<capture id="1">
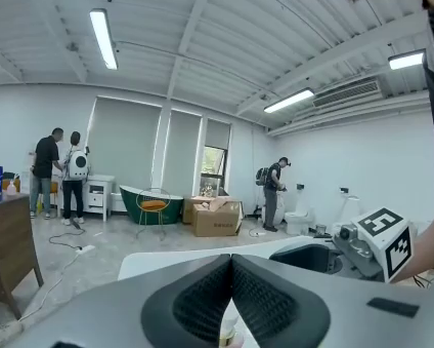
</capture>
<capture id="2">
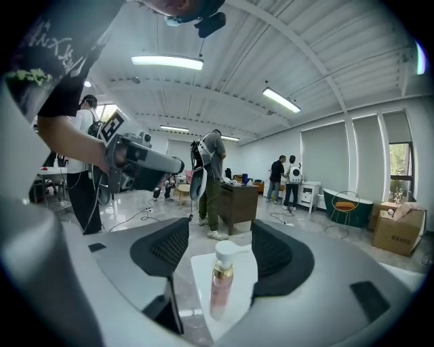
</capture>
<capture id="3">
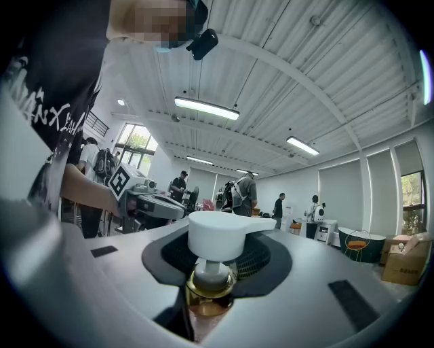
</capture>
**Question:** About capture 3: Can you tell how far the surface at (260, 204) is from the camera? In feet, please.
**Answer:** 18.3 feet.

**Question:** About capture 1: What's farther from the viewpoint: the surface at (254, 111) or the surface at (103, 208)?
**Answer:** The surface at (254, 111).

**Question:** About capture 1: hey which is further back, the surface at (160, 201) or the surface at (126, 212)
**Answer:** The surface at (126, 212).

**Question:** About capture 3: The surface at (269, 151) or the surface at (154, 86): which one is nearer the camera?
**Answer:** The surface at (154, 86).

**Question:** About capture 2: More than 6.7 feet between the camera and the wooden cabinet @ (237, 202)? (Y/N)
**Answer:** N.

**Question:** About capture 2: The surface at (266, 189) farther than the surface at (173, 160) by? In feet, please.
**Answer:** 12.3 feet.

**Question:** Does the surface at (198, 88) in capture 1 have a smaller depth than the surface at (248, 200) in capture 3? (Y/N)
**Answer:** N.

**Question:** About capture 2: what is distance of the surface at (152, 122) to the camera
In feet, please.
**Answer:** 12.5 feet.

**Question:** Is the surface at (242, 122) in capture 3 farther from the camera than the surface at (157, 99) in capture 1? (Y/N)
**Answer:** N.

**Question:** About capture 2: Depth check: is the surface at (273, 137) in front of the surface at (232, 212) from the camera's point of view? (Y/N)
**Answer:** N.

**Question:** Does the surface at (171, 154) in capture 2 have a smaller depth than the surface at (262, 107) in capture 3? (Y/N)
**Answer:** N.

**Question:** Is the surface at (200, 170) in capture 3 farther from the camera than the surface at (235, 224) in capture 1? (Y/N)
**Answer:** Y.

